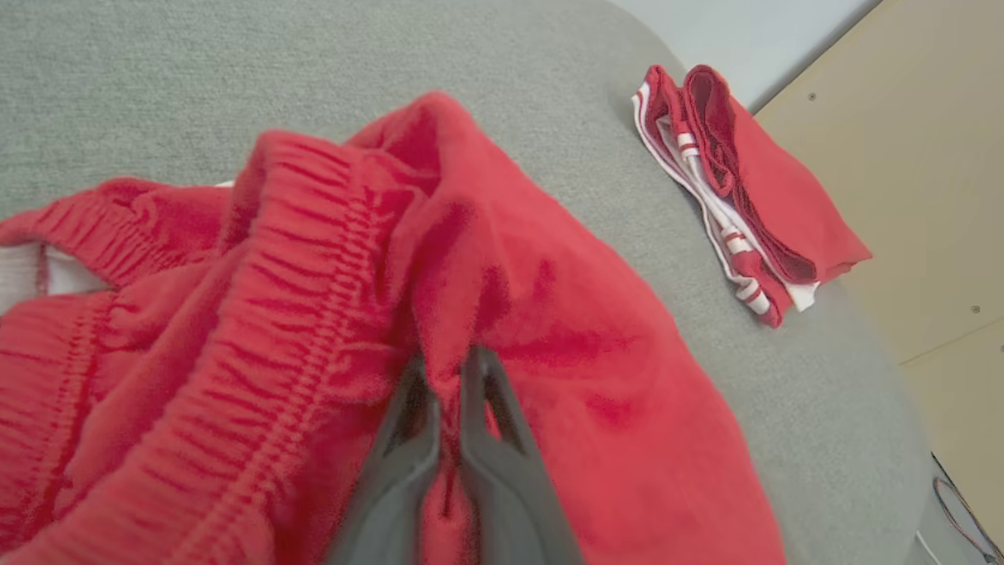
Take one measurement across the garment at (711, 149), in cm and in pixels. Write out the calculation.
Physical span ≈ 16.8 cm
Opposite edges: (653, 68), (814, 290)
Span in pixels = sqrt((814 - 653)^2 + (290 - 68)^2) = 274 px
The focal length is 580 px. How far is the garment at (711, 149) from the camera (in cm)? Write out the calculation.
Depth = focal length * physical span / span in pixels = 580 * 16.8 / 274 = 35.6 cm
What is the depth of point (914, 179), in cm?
82.4
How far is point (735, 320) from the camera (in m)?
0.320
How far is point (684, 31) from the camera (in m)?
0.830
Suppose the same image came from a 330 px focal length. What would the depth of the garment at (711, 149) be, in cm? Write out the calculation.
Depth = focal length * physical span / span in pixels = 330 * 16.8 / 274 = 20.2 cm
